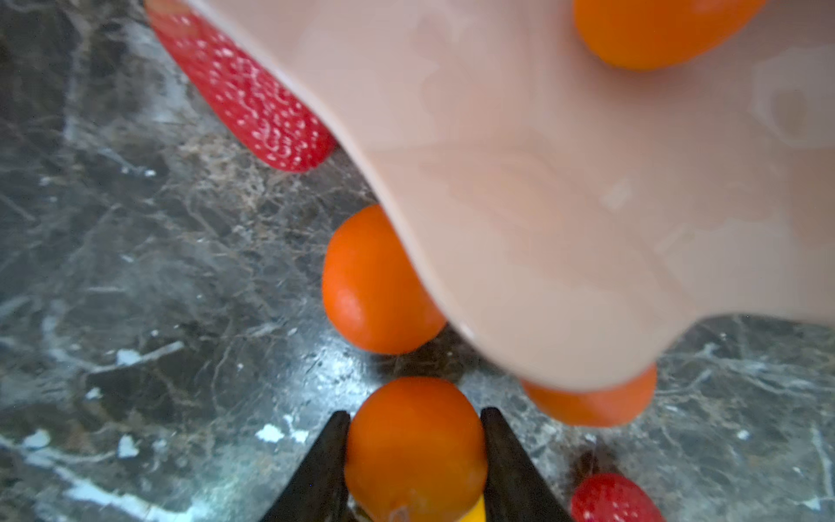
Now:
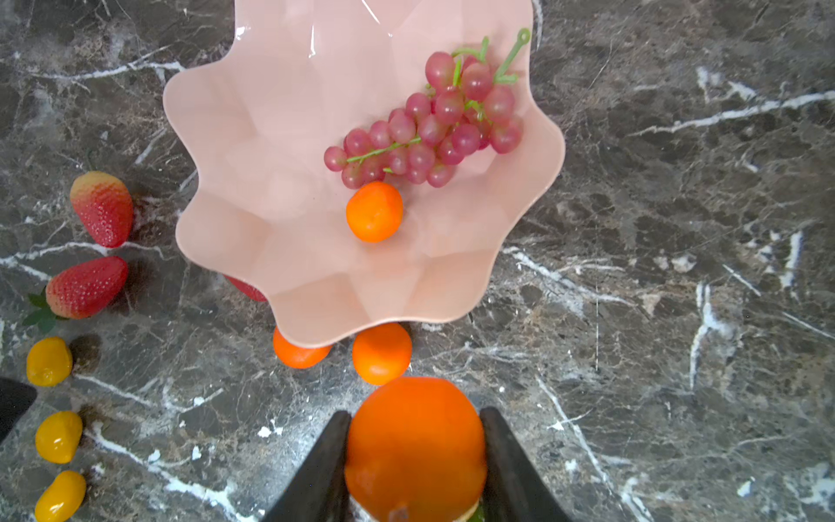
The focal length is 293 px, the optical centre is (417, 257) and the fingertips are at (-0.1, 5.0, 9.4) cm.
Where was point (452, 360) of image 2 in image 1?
[670, 371]
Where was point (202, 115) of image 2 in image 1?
out of view
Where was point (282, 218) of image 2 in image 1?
out of view
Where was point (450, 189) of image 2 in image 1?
out of view
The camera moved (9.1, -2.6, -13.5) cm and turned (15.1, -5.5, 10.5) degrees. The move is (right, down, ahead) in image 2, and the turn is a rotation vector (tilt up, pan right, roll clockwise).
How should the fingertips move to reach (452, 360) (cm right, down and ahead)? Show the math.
Match in image 1: (670, 371)
Lens distortion: small
Without the rotation = (670, 371) rotated by (-15.1, 5.5, -10.5) degrees = (795, 424)
Shift in x = 795 − 452 = 343 px
Pixels from centre = 795 − 417 = 378 px
Depth = (focal length × move right − pixels from centre × move ahead) / shift = (293 × 9.1 − 378 × (-13.5)) / 343 = (2666.3 − (-5103)) / 343 = 7769.3 / 343 = 22.7 cm
Right of the camera ≈ 2.7 cm
Down from the camera ≈ 7.5 cm
Offset = (right, down, depth) − fingertips = (2.7, 7.5, 22.7) − (-0.1, 5.0, 9.4) = (2.8, 2.5, 13.3) cm
Is that point where the fingertips would close? no
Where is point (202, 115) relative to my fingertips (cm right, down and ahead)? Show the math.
Match in image 1: out of view, so can't triangulate
Depth ≈ 20.4 cm
Right of the camera ≈ -15.1 cm
Down from the camera ≈ -9.3 cm
Offset = (right, down, depth) − fingertips = (-15.1, -9.3, 20.4) − (-0.1, 5.0, 9.4) = (-15.0, -14.3, 11.0) cm
Is that point where the fingertips would close? no
